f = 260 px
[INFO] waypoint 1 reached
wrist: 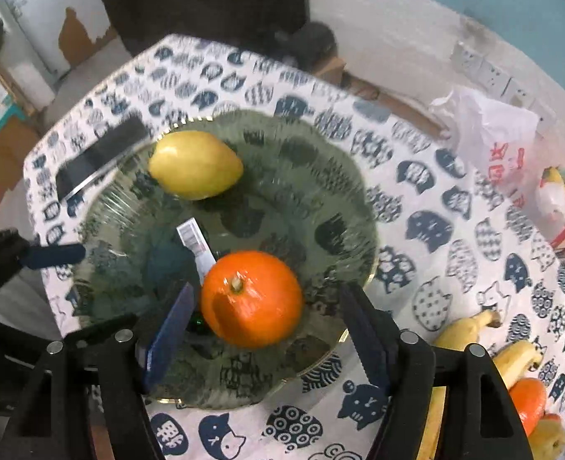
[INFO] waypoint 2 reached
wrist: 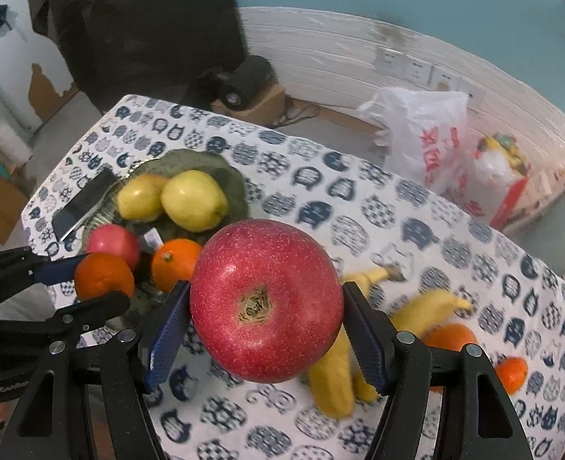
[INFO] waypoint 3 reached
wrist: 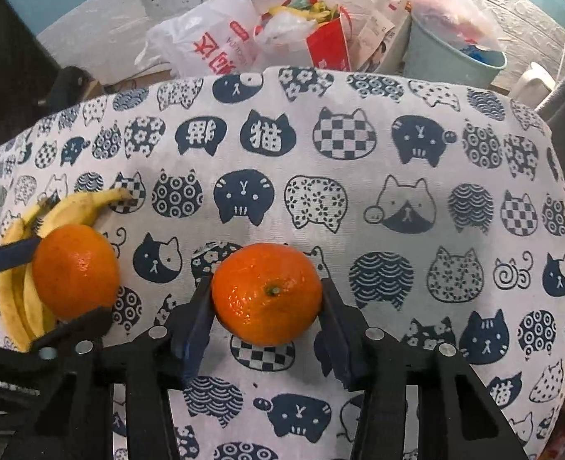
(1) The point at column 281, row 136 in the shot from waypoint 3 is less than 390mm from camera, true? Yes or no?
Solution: Yes
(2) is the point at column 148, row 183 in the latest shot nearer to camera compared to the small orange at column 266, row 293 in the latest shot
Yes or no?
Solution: No
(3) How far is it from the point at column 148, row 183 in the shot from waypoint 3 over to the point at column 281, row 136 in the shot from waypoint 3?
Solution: The point at column 148, row 183 in the shot from waypoint 3 and the point at column 281, row 136 in the shot from waypoint 3 sit about 102mm from each other.
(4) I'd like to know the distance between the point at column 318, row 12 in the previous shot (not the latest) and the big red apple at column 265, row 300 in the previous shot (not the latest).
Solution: The real-world distance between the point at column 318, row 12 in the previous shot (not the latest) and the big red apple at column 265, row 300 in the previous shot (not the latest) is approximately 820mm.
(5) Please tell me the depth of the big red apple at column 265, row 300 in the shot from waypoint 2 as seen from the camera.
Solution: The big red apple at column 265, row 300 in the shot from waypoint 2 lies at roughly 84mm from the camera.
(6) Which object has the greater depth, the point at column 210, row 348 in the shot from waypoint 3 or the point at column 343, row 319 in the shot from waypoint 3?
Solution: Of the two, the point at column 210, row 348 in the shot from waypoint 3 and the point at column 343, row 319 in the shot from waypoint 3, the farther is the point at column 210, row 348 in the shot from waypoint 3.
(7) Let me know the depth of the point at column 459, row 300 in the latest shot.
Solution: The point at column 459, row 300 in the latest shot appears at a camera distance of 130mm.
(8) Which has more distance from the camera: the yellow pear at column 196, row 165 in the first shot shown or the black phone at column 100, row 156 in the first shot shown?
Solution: Of the black phone at column 100, row 156 in the first shot shown and the yellow pear at column 196, row 165 in the first shot shown, the more remote from the camera is the black phone.
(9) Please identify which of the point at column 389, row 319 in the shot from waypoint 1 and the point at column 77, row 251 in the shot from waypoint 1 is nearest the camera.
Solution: Out of the point at column 389, row 319 in the shot from waypoint 1 and the point at column 77, row 251 in the shot from waypoint 1, closest to the camera is the point at column 389, row 319 in the shot from waypoint 1.
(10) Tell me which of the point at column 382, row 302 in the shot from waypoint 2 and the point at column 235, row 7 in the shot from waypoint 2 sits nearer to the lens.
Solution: Of the point at column 382, row 302 in the shot from waypoint 2 and the point at column 235, row 7 in the shot from waypoint 2, the one in front from the camera's view is the point at column 382, row 302 in the shot from waypoint 2.
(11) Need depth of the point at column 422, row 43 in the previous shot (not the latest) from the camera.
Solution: From the look of it, the point at column 422, row 43 in the previous shot (not the latest) is 471mm from the camera.
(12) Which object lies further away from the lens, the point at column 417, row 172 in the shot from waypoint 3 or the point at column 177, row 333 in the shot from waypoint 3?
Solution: Comparing the point at column 417, row 172 in the shot from waypoint 3 with the point at column 177, row 333 in the shot from waypoint 3, the object at greater depth is the point at column 417, row 172 in the shot from waypoint 3.
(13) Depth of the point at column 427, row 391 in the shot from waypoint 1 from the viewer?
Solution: The point at column 427, row 391 in the shot from waypoint 1 appears at a camera distance of 51mm.
